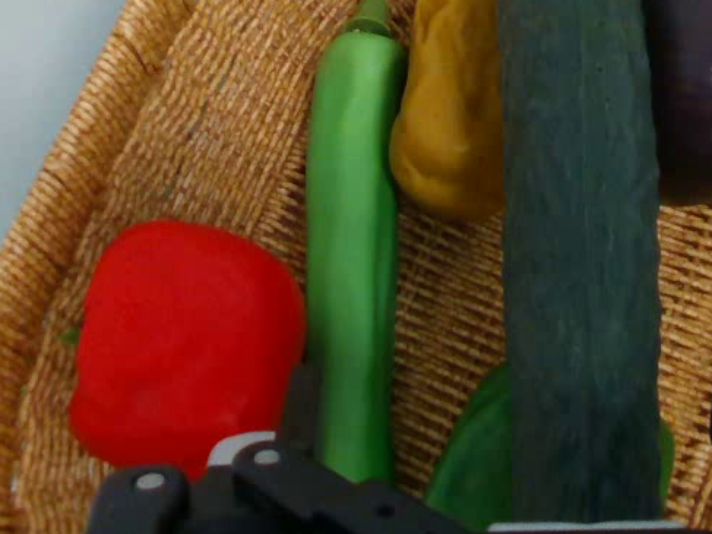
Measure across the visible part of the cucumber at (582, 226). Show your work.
True size ~ 3.6 cm
Edge pixels: (505, 229), (656, 225)
Apparent size = sqrt((656 - 505)**2 + (229 - 225)**2) = 151 px
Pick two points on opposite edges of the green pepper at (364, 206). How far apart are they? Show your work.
True size ~ 2.9 cm
Edge pixels: (308, 205), (397, 208)
Apparent size = sqrt((397 - 308)**2 + (208 - 205)**2) = 89 px
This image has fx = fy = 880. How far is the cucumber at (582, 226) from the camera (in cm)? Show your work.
Depth = focal length * true size / apparent size = 880 * 3.6 / 151 = 21.0 cm
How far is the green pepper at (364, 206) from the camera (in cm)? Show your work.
Depth = focal length * true size / apparent size = 880 * 2.9 / 89 = 28.7 cm
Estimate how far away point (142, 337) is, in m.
0.240
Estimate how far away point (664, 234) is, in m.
0.310
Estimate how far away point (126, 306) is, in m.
0.243
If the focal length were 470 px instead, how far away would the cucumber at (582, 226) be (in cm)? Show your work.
Depth = focal length * true size / apparent size = 470 * 3.6 / 151 = 11.2 cm
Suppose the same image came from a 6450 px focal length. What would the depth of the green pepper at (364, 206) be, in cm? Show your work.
Depth = focal length * true size / apparent size = 6450 * 2.9 / 89 = 210.2 cm
